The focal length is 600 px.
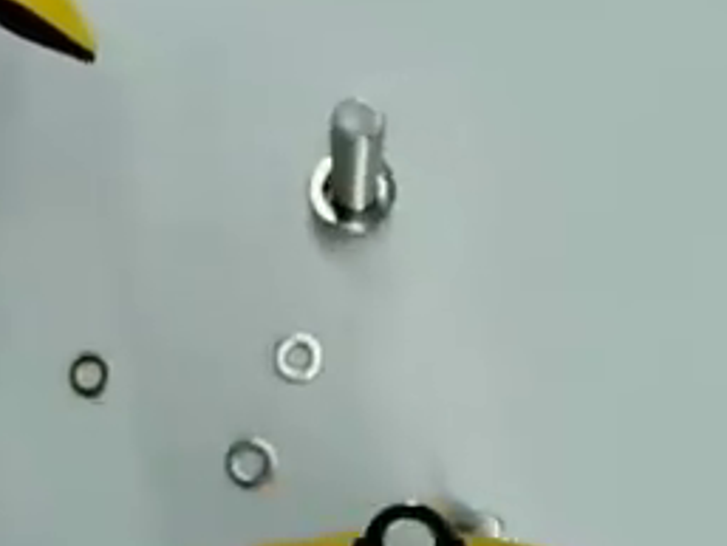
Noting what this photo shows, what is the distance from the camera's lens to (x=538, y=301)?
0.25 meters

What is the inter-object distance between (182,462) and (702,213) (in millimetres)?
267

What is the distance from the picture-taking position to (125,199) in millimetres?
257

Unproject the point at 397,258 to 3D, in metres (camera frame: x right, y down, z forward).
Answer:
(0.014, -0.006, 0.251)

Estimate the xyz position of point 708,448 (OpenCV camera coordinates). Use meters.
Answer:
(0.151, 0.077, 0.224)

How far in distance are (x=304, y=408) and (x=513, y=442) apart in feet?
0.27

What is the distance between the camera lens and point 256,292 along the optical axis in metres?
0.24

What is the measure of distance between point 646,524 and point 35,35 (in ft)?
0.98

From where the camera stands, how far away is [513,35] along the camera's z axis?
0.991ft

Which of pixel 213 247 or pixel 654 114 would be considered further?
pixel 654 114

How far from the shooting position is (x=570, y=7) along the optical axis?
314mm

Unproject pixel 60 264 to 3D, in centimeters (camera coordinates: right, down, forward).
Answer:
(-13.5, -0.4, 24.4)

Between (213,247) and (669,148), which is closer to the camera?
(213,247)

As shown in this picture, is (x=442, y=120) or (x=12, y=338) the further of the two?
(x=442, y=120)

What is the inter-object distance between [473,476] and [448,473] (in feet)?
0.03

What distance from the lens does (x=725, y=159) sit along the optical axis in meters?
0.28

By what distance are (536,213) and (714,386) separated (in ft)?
0.38

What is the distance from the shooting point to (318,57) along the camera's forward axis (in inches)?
11.39

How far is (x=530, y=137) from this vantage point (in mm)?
277

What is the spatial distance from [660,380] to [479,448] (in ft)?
0.29

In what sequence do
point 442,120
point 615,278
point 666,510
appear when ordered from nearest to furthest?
point 666,510
point 615,278
point 442,120

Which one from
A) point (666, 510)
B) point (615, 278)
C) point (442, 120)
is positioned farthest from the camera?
point (442, 120)

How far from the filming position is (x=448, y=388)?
0.23 m
